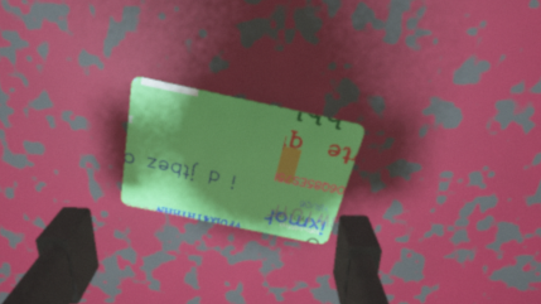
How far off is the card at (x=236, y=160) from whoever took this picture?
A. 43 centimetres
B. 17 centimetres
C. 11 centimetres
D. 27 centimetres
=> B
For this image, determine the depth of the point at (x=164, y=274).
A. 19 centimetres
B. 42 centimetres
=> A
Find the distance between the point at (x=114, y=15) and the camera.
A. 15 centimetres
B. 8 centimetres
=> A
